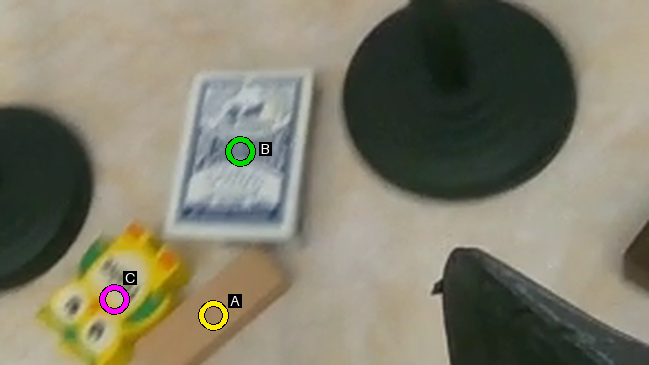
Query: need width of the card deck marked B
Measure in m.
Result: about 0.06 meters
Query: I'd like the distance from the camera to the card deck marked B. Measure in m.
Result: about 0.47 meters
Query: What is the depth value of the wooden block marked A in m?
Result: about 0.44 meters
